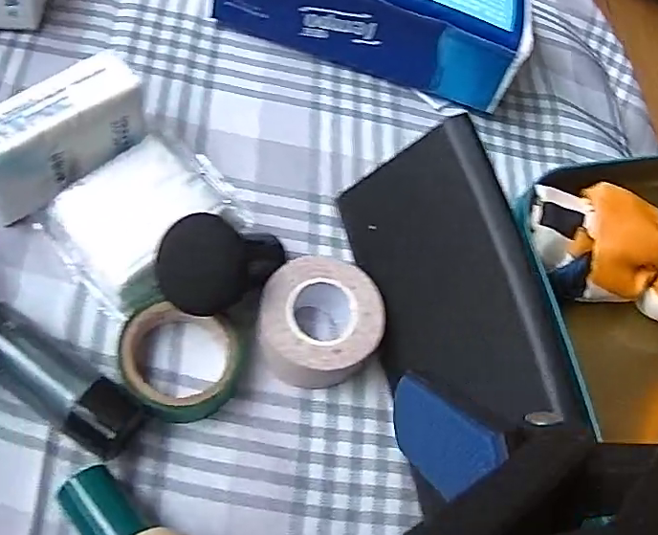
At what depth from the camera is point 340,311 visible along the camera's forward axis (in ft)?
0.94

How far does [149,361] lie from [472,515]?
21.0cm

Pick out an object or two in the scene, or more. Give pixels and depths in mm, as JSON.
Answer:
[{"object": "plaid bedspread", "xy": [302, 166], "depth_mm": 328}]

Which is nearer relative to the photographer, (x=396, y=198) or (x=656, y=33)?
(x=396, y=198)

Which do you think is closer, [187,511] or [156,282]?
[187,511]

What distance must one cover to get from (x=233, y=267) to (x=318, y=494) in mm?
92

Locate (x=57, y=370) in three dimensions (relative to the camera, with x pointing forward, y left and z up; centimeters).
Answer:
(23.6, 9.3, -3.7)

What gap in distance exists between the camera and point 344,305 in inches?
11.08

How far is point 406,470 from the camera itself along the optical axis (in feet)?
0.90

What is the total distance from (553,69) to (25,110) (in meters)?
0.30

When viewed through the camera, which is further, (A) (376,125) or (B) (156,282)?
(A) (376,125)

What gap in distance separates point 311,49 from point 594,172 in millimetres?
155

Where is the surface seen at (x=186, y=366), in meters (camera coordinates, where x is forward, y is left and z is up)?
(0.274, 0.055, -0.039)

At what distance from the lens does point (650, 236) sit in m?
0.30

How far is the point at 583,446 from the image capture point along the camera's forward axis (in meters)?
0.10

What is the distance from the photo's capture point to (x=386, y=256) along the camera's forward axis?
0.29 metres

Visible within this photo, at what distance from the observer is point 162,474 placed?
0.25 metres

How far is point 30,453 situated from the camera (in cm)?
24.3
